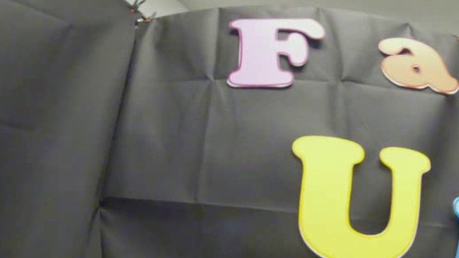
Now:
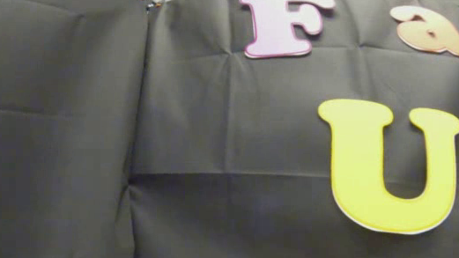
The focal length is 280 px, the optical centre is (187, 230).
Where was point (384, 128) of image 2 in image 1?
[354, 166]
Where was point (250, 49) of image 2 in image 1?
[233, 78]
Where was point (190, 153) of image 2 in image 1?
[163, 179]
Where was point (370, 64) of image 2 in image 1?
[348, 100]
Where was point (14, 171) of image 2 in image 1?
out of view
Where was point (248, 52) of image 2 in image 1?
[230, 80]
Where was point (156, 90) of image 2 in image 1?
[135, 112]
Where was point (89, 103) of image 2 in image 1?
[69, 121]
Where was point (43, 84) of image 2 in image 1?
[26, 98]
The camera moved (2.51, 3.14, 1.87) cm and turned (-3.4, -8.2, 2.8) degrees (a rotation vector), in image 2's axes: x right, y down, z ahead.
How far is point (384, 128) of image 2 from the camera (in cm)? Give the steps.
Same point in image 1: (354, 166)
Lens distortion: too large to triangulate
Estimated depth ≈ 48.7 cm
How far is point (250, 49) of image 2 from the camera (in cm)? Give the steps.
Same point in image 1: (233, 78)
Lens distortion: too large to triangulate
Estimated depth ≈ 62.4 cm
